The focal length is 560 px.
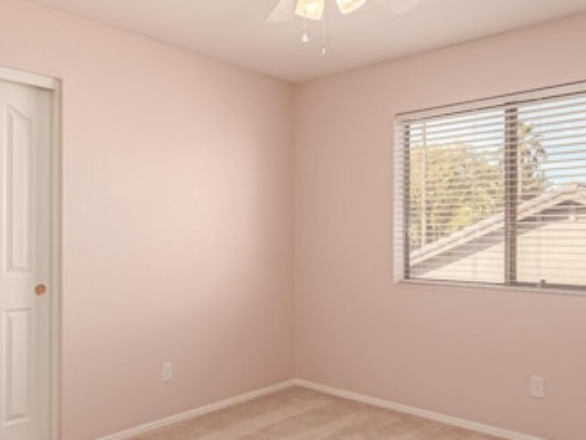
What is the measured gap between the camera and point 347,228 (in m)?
4.38

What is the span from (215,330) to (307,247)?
1063 millimetres

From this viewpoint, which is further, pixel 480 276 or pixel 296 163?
pixel 296 163

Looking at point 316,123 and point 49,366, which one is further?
point 316,123

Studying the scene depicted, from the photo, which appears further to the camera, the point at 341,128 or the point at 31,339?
the point at 341,128

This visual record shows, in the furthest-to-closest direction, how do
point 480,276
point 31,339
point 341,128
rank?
point 341,128 > point 480,276 > point 31,339

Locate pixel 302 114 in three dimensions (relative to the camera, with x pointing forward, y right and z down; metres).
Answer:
(4.70, 0.07, -0.87)

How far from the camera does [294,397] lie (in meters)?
4.34

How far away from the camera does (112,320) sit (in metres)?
3.43

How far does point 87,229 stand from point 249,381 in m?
1.79

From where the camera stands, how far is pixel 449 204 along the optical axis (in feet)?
12.8

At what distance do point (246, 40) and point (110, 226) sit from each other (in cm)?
147

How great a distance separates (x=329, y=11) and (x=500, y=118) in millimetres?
1328

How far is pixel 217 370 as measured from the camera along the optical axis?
4.08m

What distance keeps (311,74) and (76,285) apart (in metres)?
2.41

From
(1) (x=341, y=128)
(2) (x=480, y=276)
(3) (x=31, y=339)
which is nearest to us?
(3) (x=31, y=339)

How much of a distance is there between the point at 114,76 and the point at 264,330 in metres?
2.21

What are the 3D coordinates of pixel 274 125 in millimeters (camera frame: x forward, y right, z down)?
(4593, -151, -761)

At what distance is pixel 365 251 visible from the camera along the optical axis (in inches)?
167

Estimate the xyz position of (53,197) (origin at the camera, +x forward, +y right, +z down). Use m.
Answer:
(3.24, -1.39, -0.13)

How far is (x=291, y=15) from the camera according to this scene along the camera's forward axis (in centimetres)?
256

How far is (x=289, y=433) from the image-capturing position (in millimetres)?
3552

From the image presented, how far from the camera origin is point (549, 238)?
3.46m
